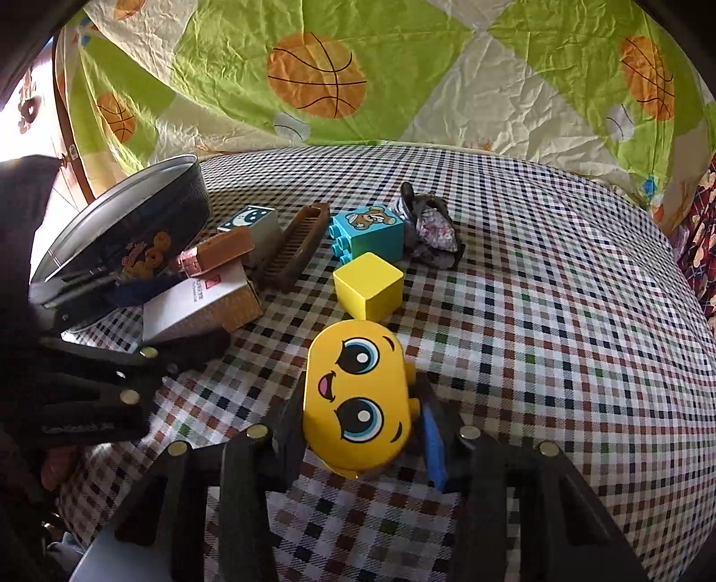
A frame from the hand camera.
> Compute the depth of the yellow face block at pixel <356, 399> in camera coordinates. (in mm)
93 mm
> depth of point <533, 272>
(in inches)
7.0 in
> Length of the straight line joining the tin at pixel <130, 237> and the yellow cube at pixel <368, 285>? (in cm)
20.0 cm
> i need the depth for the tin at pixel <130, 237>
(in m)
0.161 m
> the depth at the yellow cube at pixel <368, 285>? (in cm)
14.2 cm
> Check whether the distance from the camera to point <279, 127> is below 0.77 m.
Yes
